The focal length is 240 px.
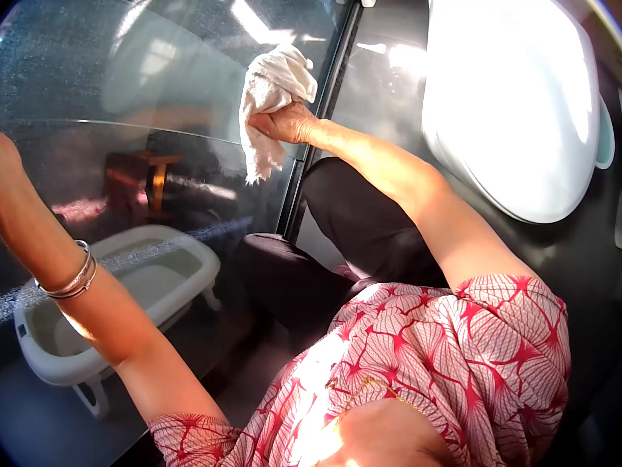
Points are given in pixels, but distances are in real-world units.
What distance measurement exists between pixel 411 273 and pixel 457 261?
19.0 cm

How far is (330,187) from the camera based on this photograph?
0.410m

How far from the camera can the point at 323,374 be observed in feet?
0.658

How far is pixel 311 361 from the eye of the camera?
0.220 m

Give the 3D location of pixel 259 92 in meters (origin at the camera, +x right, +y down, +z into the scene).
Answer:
(-0.076, -0.209, 0.306)

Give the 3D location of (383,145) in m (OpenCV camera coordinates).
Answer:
(0.101, -0.122, 0.305)

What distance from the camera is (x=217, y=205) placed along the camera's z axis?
0.800 meters

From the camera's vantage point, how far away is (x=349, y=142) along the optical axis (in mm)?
326

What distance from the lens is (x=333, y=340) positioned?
0.787 feet

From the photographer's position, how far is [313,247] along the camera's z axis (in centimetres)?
75.6

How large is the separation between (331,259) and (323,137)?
18.78 inches

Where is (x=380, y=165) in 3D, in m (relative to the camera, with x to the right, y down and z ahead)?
(0.094, -0.092, 0.304)

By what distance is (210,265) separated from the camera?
72.4cm

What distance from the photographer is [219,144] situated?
0.387m

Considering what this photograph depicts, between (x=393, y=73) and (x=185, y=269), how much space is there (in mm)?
992
